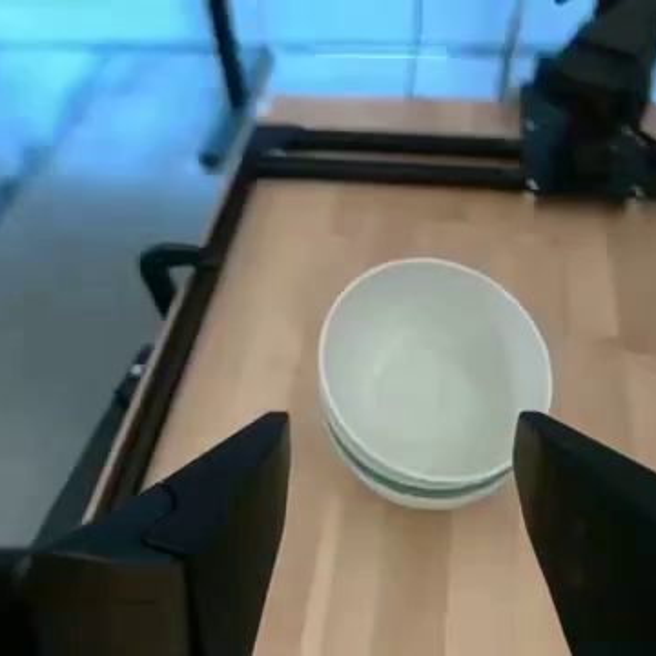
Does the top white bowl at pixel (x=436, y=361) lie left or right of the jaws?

Right.

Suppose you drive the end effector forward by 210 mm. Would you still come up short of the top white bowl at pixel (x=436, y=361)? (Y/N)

Y.

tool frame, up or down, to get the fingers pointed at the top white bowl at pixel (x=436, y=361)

Down.

